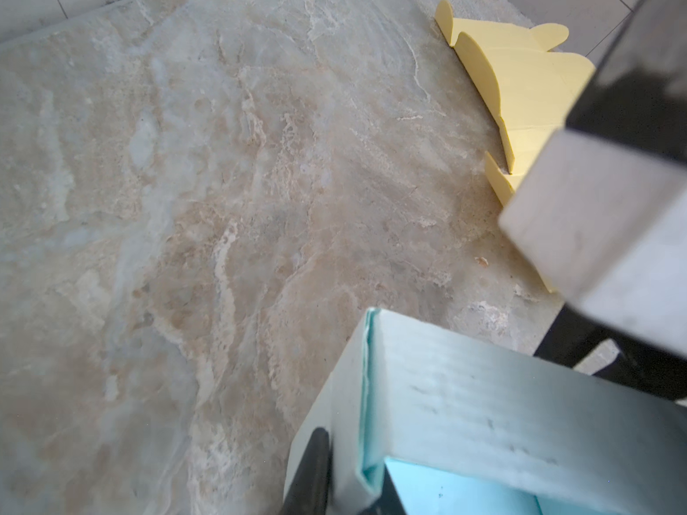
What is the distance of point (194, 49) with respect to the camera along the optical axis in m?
0.215

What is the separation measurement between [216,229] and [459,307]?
16.7cm

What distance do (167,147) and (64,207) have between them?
0.199ft

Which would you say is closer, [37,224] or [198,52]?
[37,224]

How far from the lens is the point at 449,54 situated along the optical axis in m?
0.309

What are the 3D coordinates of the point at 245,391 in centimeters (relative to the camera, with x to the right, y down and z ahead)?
(-5.0, 6.4, 14.9)

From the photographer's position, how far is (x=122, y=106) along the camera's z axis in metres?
0.183

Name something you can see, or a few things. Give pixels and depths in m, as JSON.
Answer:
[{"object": "box", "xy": [481, 403], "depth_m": 0.070}]

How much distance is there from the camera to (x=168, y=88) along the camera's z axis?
0.197m

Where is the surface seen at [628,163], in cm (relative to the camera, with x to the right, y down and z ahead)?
(3.8, -1.2, 4.1)

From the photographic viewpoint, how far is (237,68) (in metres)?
0.220

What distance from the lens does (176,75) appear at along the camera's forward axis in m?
0.202

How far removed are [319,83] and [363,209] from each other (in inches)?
4.20

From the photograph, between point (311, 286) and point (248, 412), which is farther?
point (311, 286)

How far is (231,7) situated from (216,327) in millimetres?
234

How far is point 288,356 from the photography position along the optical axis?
161mm

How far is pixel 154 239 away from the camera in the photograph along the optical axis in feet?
0.530
